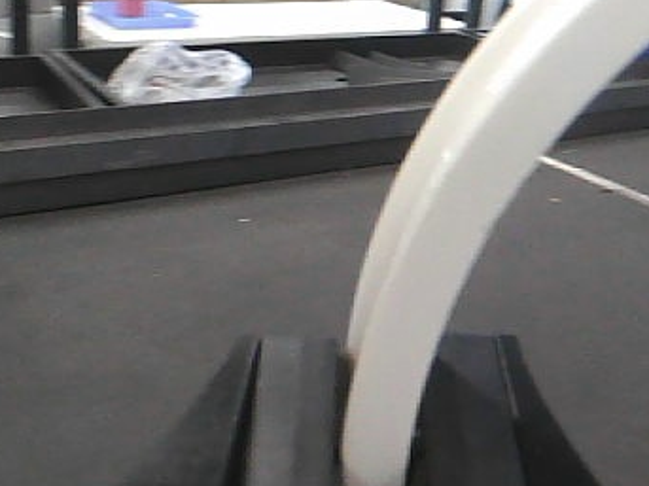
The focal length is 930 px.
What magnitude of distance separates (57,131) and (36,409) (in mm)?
631

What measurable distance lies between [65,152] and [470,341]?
966 millimetres

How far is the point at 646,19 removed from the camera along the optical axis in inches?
3.49

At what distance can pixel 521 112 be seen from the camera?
0.306 ft

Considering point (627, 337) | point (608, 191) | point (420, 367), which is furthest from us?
point (608, 191)

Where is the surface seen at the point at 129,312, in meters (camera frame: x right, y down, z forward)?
(-0.174, 0.061, 0.860)

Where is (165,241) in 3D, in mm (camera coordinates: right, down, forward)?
(-168, -3, 1006)

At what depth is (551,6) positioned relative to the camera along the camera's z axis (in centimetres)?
9.5

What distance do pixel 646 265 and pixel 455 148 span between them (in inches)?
37.44

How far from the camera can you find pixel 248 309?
0.870m

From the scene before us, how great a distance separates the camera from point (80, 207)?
3.565 feet

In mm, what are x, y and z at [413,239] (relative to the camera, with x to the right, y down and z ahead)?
(10, 0, 102)

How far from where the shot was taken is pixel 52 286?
90.6 cm

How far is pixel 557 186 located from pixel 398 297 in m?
1.157

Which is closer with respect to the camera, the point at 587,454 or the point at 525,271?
the point at 587,454

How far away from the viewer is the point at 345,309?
876 mm

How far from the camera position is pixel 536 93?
3.64 inches

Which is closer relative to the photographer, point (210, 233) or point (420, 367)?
point (420, 367)

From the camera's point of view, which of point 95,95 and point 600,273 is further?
point 95,95

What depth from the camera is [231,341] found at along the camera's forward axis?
2.678 feet

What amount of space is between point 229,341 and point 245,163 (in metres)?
0.353

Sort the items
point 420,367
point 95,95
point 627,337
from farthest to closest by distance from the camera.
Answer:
point 95,95 > point 627,337 > point 420,367
